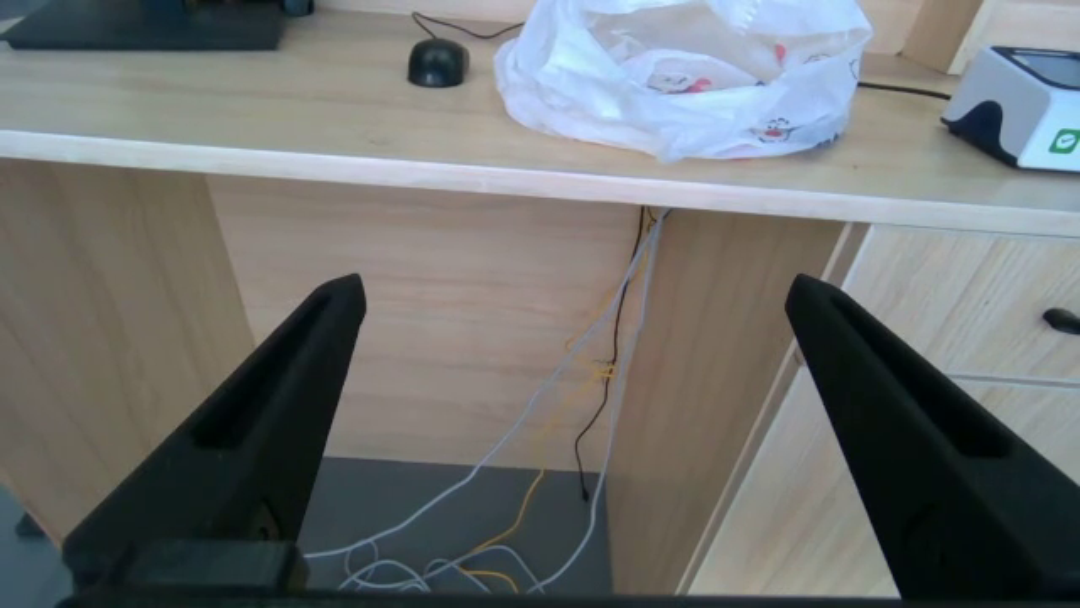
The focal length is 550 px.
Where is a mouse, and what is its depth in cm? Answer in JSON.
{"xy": [437, 65], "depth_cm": 49.6}
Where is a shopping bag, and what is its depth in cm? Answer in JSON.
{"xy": [692, 76], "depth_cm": 50.3}
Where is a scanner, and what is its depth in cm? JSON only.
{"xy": [1021, 102], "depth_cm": 41.3}
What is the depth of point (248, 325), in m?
1.06
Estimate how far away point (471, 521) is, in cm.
118.2
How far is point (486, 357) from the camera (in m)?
1.09
